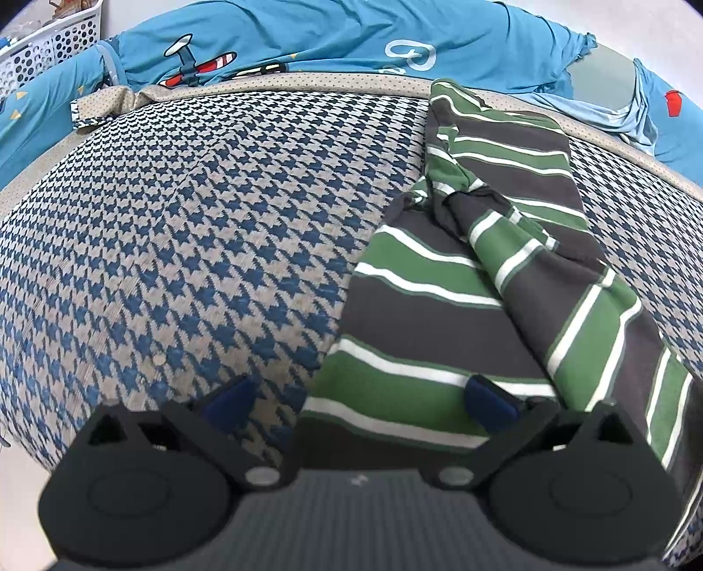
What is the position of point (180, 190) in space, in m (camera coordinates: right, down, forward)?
(-0.152, -0.096, 0.237)

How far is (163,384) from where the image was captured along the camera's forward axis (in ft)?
0.489

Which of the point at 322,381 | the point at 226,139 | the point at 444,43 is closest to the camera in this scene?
the point at 322,381

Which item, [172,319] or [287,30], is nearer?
[172,319]

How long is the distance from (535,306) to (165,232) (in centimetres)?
25.6

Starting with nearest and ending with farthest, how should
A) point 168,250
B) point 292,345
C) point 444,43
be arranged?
1. point 292,345
2. point 168,250
3. point 444,43

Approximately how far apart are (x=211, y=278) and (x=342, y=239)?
9.0cm

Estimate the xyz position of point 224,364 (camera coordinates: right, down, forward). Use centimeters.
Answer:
(-7.0, 3.2, 15.9)

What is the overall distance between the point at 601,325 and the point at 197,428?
0.666ft

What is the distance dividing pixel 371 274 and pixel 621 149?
472 mm

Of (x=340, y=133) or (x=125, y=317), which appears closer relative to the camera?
(x=125, y=317)

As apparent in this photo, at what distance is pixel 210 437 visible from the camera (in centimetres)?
7.1

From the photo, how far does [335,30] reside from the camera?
34.9 centimetres

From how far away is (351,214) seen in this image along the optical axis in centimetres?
23.6

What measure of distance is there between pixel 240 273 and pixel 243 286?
0.035ft

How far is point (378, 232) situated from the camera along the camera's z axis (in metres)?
0.199

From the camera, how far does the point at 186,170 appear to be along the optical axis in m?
0.276

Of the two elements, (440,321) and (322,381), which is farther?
(440,321)

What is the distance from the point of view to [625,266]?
0.217 m

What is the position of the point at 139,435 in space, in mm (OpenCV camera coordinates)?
(-57, 34, 65)

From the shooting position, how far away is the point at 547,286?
0.562 ft

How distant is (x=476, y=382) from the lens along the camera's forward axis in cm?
12.9

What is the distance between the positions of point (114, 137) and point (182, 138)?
15.4 centimetres
